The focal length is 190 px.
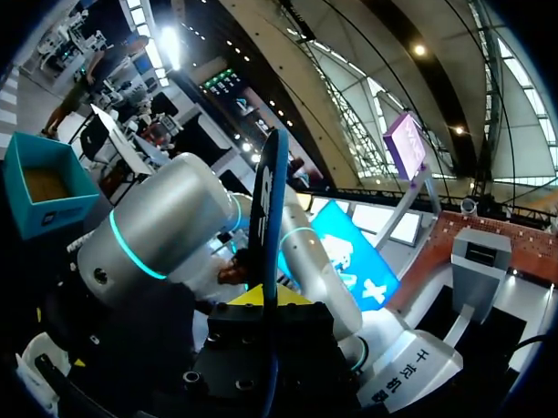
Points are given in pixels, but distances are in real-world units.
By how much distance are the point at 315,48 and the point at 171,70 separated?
5090mm

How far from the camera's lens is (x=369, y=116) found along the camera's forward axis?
4896mm

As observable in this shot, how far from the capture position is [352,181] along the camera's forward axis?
6.337m

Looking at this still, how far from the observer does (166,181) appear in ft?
0.506

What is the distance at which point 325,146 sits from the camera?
598.1cm

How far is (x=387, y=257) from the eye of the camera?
2.448 meters

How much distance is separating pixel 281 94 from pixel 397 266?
598.7 centimetres

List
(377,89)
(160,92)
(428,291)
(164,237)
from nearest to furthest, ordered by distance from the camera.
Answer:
(164,237) → (428,291) → (377,89) → (160,92)

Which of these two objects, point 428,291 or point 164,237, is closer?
point 164,237

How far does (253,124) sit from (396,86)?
4.801m

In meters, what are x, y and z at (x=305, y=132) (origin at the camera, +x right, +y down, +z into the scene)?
(0.934, -2.624, 6.220)

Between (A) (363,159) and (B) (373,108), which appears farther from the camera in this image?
(A) (363,159)

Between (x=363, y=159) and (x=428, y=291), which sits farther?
(x=363, y=159)

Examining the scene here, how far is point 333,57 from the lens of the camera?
4.108 meters

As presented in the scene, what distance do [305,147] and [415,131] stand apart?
5089mm

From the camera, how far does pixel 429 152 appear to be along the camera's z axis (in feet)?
11.302

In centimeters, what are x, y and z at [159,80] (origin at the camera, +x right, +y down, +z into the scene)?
(-427.3, -467.2, 479.4)

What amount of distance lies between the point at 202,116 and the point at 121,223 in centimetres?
696.9

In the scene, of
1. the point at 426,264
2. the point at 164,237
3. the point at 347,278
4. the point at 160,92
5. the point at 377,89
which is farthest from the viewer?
the point at 160,92

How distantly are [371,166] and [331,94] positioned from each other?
2651mm

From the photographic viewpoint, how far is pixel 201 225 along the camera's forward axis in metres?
0.174

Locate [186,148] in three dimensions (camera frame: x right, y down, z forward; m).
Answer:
(-3.081, -2.024, 5.711)

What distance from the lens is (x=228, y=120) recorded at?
608.3cm
